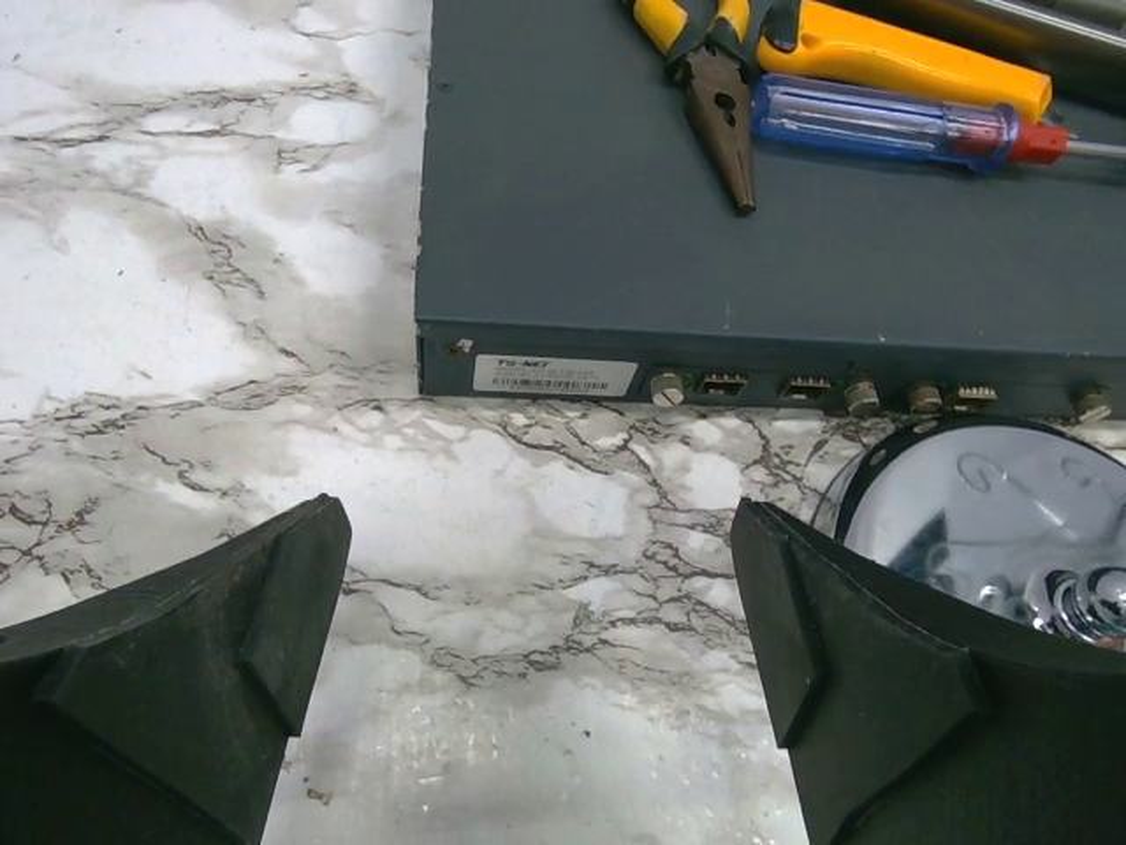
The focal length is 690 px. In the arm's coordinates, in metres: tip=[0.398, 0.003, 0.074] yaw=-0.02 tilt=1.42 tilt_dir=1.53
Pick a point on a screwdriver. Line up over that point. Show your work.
Screwdriver: at (898, 125)
Going straight down, the gripper lands at: (512, 602)
Error right in the image: about 0.124 m
Error up in the image: about 0.158 m
Image right, in the arm's axes = (cos(yaw), sin(yaw)) = (cos(-0.02), sin(-0.02)) = (1.000, -0.020)
Image up, in the arm's axes = (-sin(yaw), cos(yaw)) = (0.020, 1.000)
Move = error right * image right + error up * image up = 0.124 * (1.000, -0.020) + 0.158 * (0.020, 1.000) = (0.127, 0.156) m
Target = tip + move = (0.398, 0.003) + (0.127, 0.156) = (0.525, 0.159) m
Distance to move = sqrt(0.127^2 + 0.156^2) = 0.201 m
Lined up to begin with (within 0.02 m)? 0.201 >= 0.02, so no
